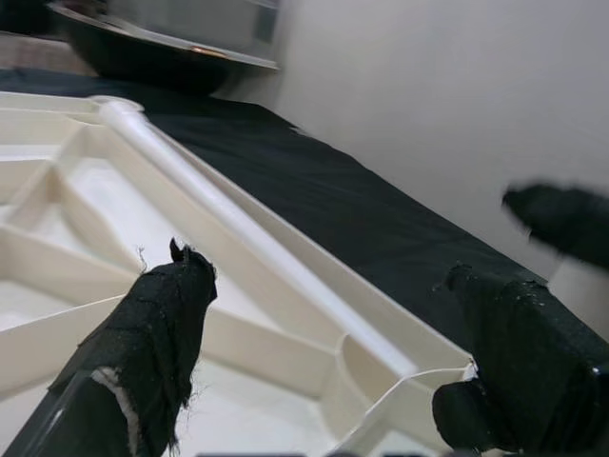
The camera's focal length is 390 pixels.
Please report the distance between the lens and the spot at (341, 271). (Unit: cm) A rough figure will do. Just the number.
Answer: 27
Please report the distance between the lens and the spot at (69, 127). (Unit: cm) A rough figure will do. Just the number.
Answer: 36
Please report the distance between the lens and the spot at (191, 201). (Unit: cm) A rough figure will do. Just the number.
Answer: 30
Please report the distance between the lens and the spot at (311, 395). (Unit: cm) A rough figure will do. Just the number.
Answer: 20
Please report the distance between the lens and the spot at (331, 443). (Unit: cm) A rough figure will do. Just the number.
Answer: 19
Please report the distance between the lens and the spot at (322, 327). (Unit: cm) A rough figure will do. Just the number.
Answer: 24
Tell me if the spot at (344, 388) is beyond 14 cm from the camera.
Answer: yes
